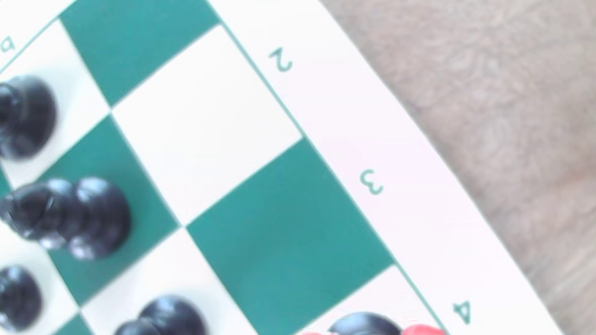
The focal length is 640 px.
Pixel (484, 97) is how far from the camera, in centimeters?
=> 14.6 centimeters.
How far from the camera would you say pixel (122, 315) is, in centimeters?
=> I'd say 15.2 centimeters.
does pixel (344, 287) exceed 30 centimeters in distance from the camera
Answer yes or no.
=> No
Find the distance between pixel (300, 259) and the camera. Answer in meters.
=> The depth is 0.147 meters.
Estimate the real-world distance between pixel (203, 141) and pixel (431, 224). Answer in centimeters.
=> My estimate is 5.8 centimeters.
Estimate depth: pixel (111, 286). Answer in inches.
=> Around 6.0 inches.
